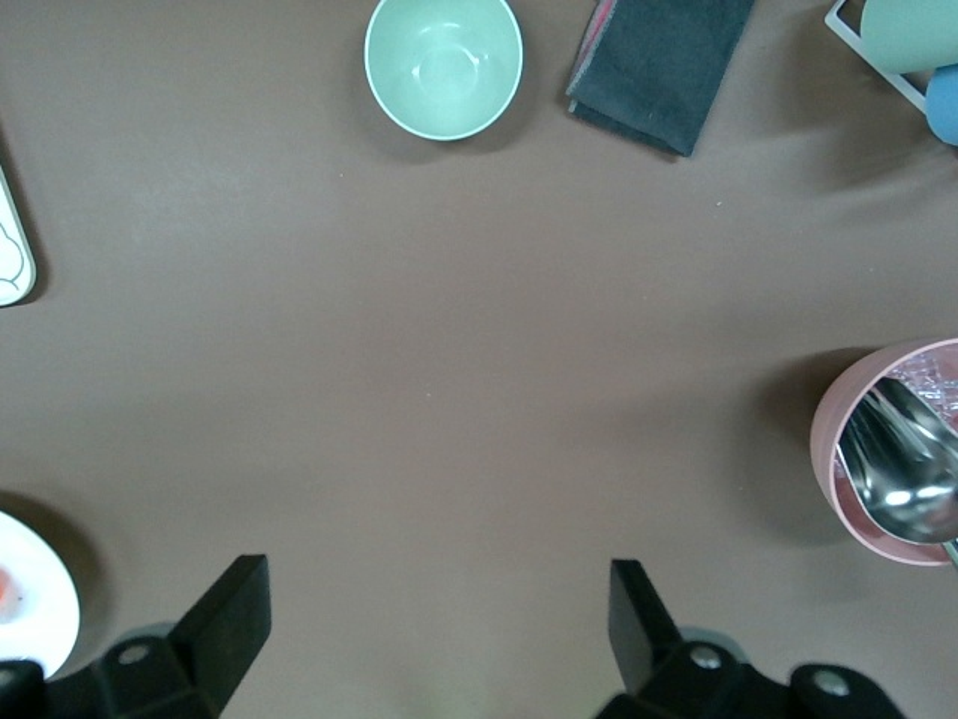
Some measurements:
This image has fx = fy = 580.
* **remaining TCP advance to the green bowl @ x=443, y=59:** 34.6 cm
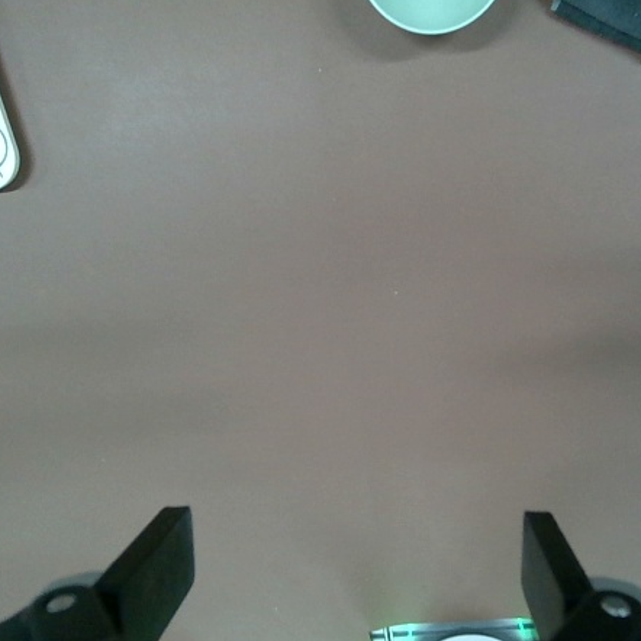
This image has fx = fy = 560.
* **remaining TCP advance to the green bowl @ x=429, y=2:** 33.4 cm
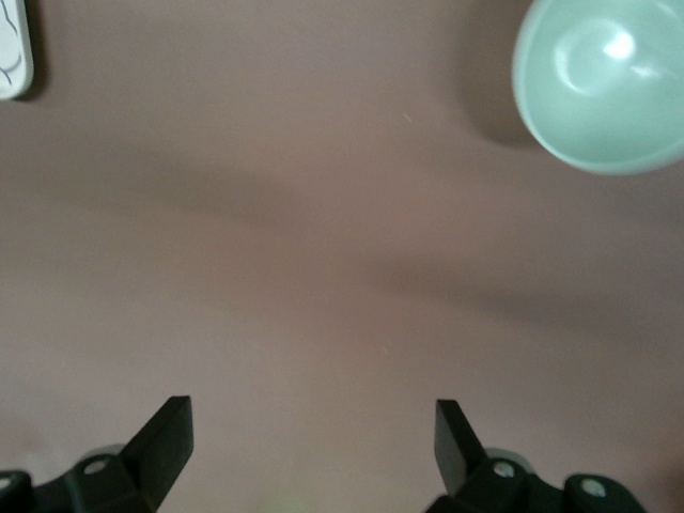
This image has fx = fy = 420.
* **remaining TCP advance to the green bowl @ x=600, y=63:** 11.1 cm
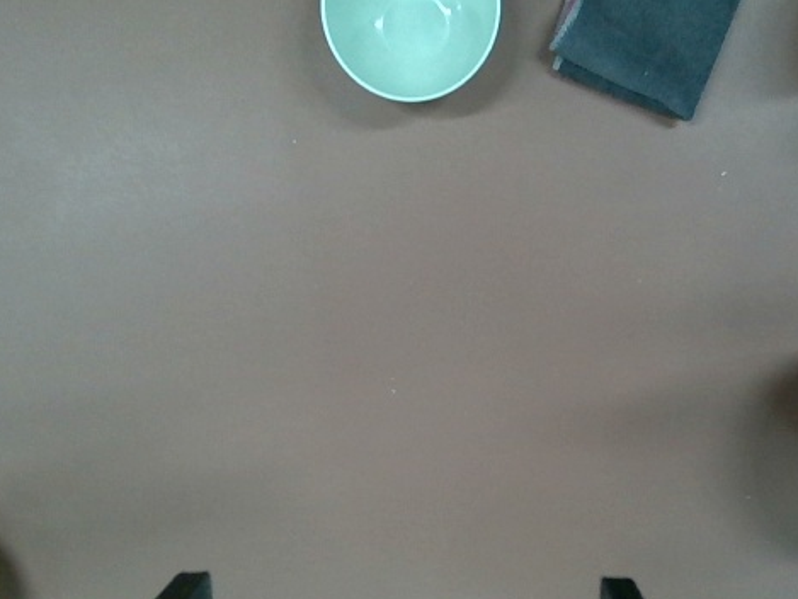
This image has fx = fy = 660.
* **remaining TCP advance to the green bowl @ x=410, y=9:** 34.6 cm
